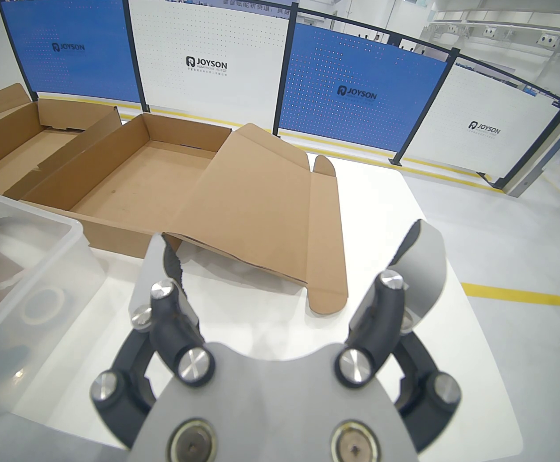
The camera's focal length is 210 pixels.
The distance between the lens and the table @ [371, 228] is 41.8 cm.
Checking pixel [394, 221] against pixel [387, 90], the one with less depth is pixel [394, 221].
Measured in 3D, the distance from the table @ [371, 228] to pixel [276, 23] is 219.6 cm.
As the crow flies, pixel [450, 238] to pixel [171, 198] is 210.1 cm.
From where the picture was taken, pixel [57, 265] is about 18.5 cm away.
